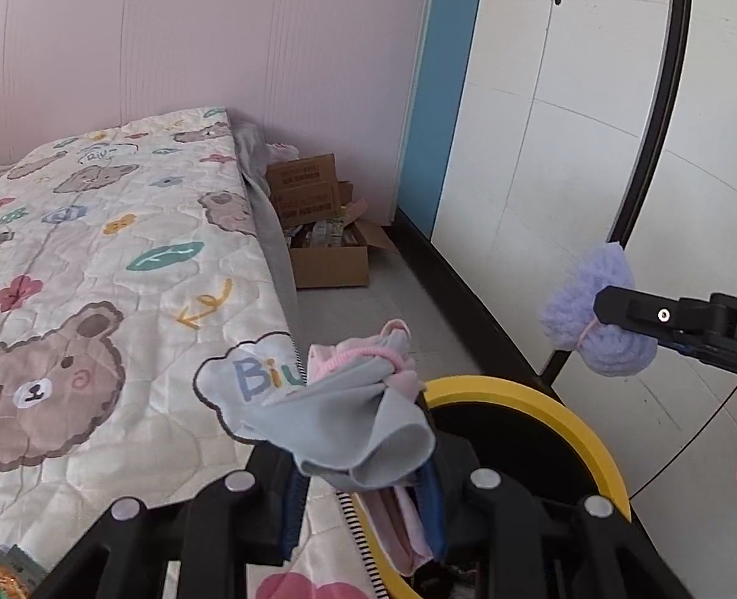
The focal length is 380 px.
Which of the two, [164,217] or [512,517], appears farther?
[164,217]

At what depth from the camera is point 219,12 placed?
1.06m

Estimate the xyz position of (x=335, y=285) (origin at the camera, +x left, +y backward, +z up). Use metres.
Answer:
(0.125, -1.464, 0.054)

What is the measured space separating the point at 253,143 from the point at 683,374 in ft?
4.04

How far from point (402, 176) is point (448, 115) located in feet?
1.51

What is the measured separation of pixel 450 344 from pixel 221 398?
108.8 centimetres

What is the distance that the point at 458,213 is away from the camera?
4.116 ft

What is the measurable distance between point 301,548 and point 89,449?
0.18 meters

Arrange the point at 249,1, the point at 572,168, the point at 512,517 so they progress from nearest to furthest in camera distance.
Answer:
the point at 512,517 < the point at 572,168 < the point at 249,1

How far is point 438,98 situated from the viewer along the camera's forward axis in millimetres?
1294

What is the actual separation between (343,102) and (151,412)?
4.841 feet

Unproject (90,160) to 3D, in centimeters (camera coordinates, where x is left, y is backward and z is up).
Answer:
(81.4, -85.2, 42.1)

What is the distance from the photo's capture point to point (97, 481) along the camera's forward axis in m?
0.20

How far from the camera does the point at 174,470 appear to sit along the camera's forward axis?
224mm

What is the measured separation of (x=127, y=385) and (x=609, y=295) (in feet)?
1.15

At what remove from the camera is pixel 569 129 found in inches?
29.35

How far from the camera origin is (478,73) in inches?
40.76

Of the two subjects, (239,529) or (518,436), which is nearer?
(239,529)

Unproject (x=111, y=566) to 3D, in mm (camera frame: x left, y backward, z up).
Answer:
(45, -43, -47)

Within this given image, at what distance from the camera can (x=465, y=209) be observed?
3.971ft

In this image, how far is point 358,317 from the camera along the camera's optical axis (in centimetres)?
133.9

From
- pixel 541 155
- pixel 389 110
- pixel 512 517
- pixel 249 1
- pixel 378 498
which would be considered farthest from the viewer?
pixel 389 110

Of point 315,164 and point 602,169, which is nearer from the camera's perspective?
point 602,169
